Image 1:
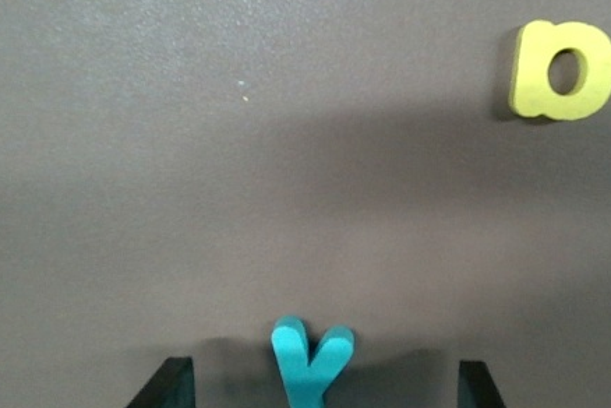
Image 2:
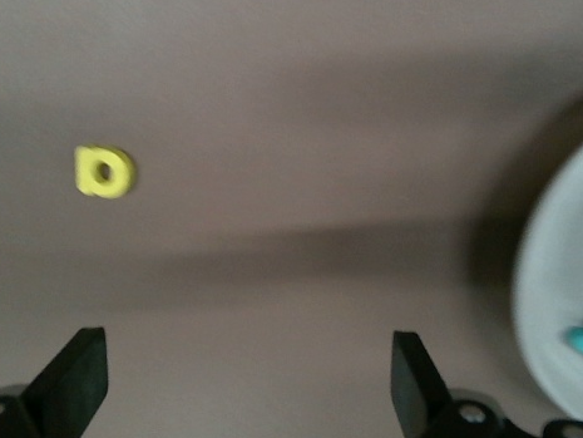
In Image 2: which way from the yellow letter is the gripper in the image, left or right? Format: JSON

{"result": "right"}

